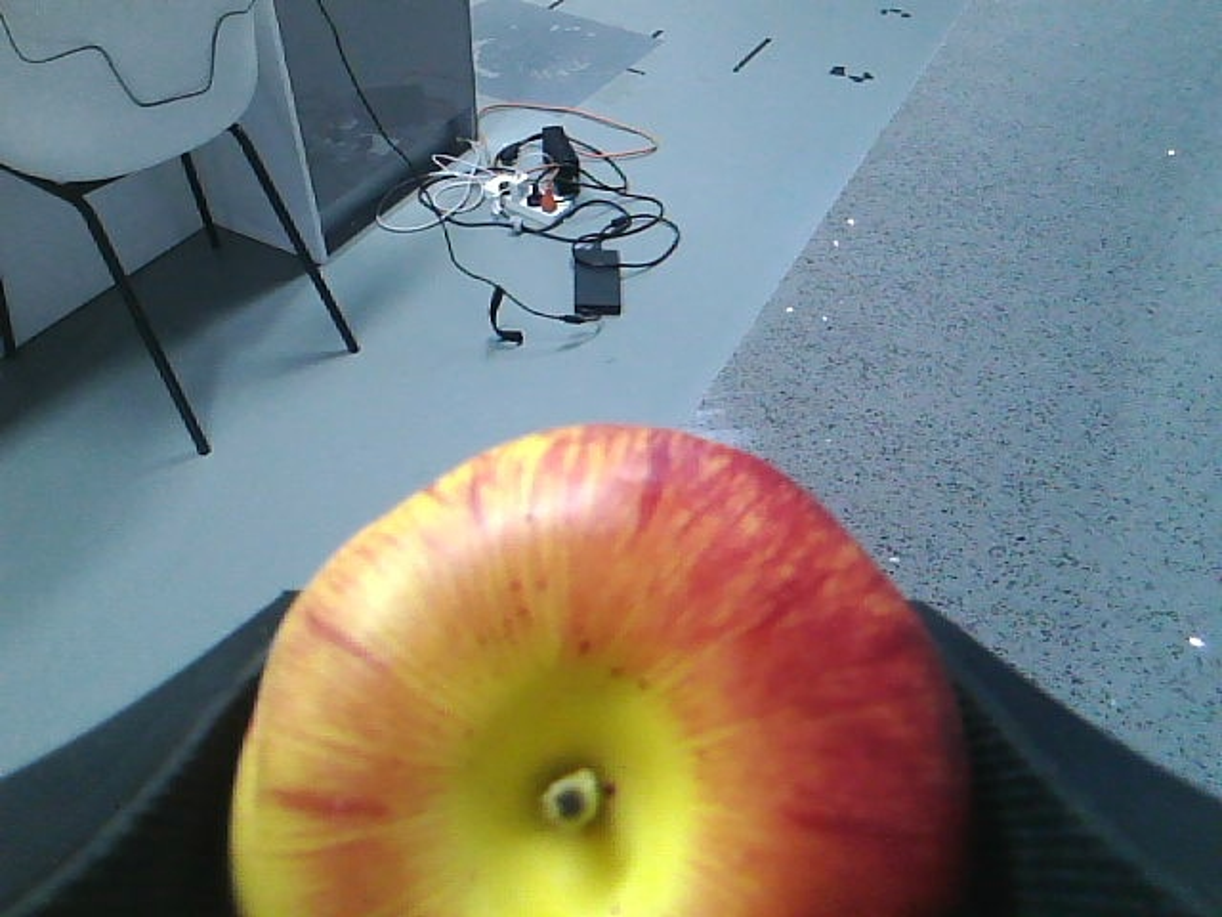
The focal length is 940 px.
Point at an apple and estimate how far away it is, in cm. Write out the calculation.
Position in the image: (608, 679)
Edge pixels: (266, 670), (942, 670)
Size in the image = 942 - 266 = 676 px
True size ~ 6.2 cm
Distance from the camera = focal length * true size / size in the image = 940 * 6.2 / 676 = 8.6 cm
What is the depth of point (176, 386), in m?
1.615
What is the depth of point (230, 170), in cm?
200.5
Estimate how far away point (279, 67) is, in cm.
175.8
